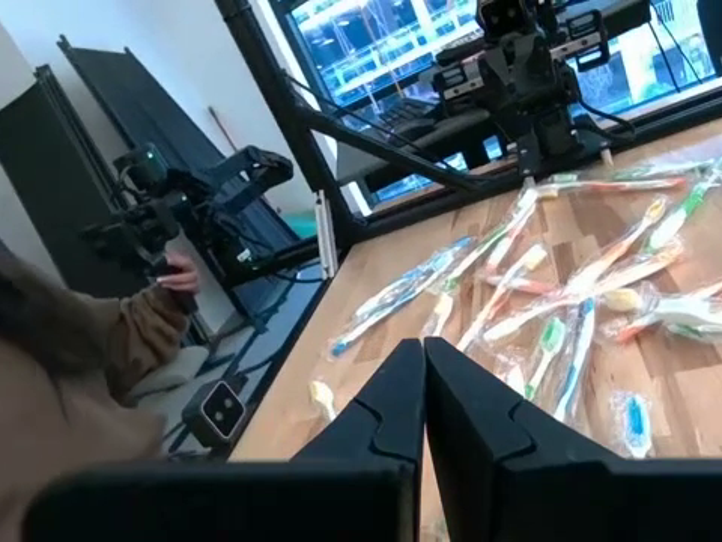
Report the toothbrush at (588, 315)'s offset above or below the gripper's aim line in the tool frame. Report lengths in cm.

11.3cm down

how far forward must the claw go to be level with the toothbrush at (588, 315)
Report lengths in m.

0.250m

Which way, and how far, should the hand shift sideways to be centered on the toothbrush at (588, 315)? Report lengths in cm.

15.1cm to the right

